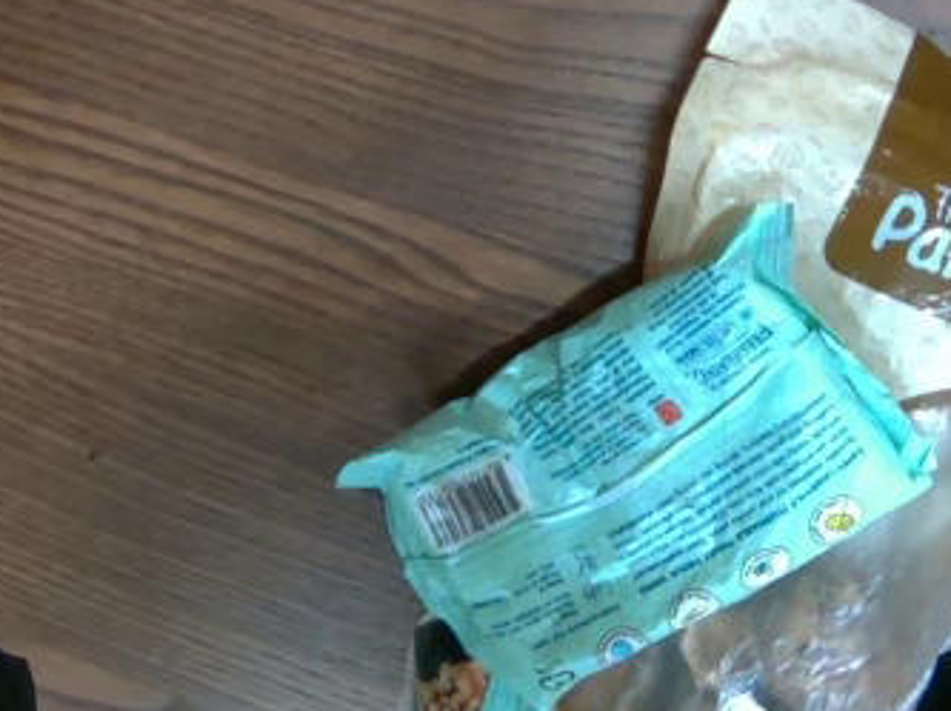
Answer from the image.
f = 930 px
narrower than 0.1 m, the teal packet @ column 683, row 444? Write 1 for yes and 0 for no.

1

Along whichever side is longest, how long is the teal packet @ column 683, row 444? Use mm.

114

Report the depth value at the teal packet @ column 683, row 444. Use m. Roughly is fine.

0.21

